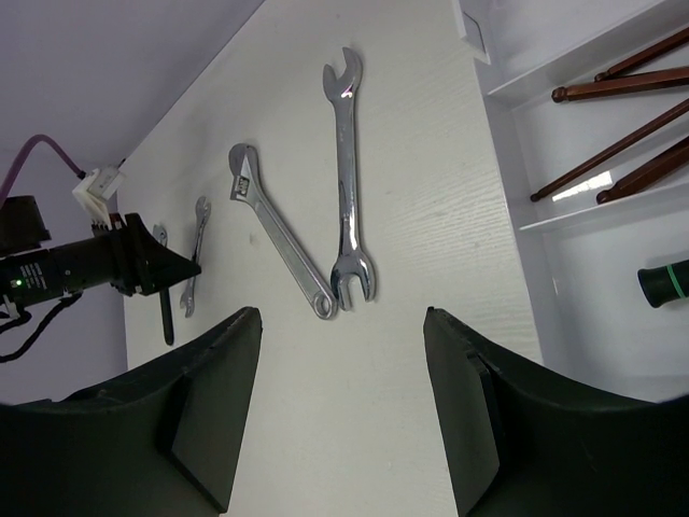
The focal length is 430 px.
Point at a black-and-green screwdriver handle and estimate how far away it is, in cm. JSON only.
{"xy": [666, 282], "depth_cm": 19.6}
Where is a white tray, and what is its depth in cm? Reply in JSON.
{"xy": [505, 151], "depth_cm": 24.1}
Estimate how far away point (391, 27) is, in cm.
33.6
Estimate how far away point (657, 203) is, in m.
0.207
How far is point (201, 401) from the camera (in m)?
0.091
